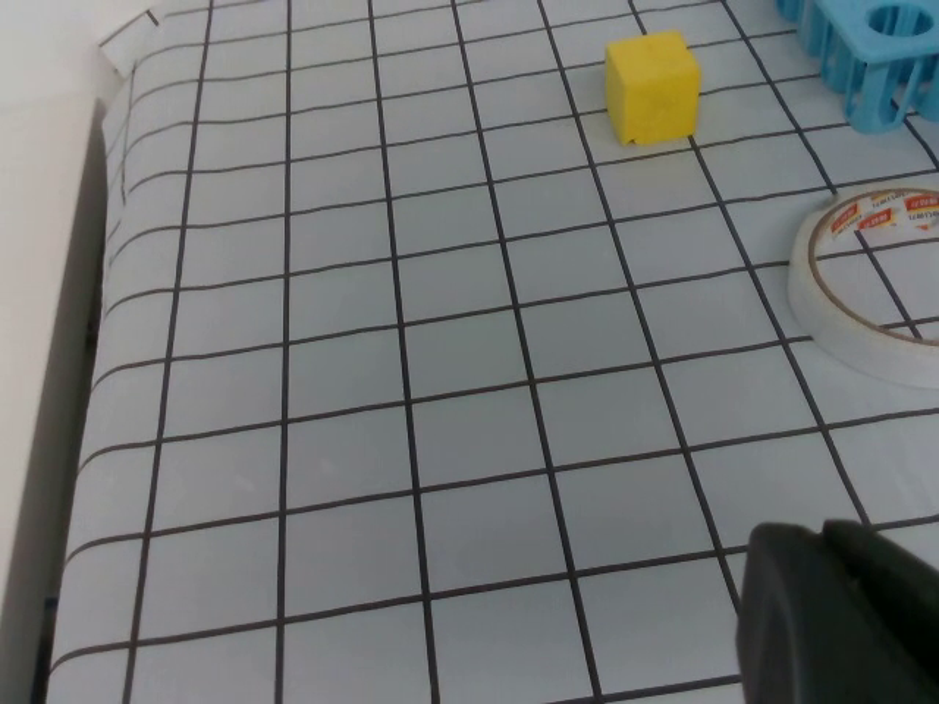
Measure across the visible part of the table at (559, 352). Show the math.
Physical span ≈ 30.1 cm
Edge pixels: (100, 352), (822, 352)
Span in pixels = 822 - 100 = 722 px
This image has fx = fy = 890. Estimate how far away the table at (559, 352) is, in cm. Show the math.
Depth = focal length · physical span / span in pixels = 890 · 30.1 / 722 = 37.1 cm
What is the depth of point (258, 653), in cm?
29.3
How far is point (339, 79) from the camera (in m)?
0.506
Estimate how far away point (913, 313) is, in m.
0.355
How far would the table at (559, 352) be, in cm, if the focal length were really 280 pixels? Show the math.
Depth = focal length · physical span / span in pixels = 280 · 30.1 / 722 = 11.7 cm
